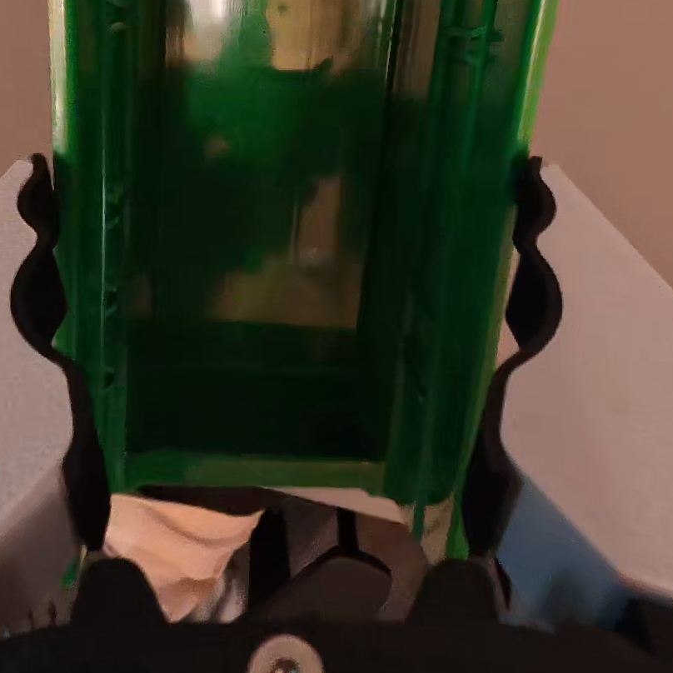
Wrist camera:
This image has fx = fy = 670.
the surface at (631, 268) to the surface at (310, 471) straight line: 129 mm
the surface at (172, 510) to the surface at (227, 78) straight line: 441 mm
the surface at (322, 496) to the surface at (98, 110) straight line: 385 mm
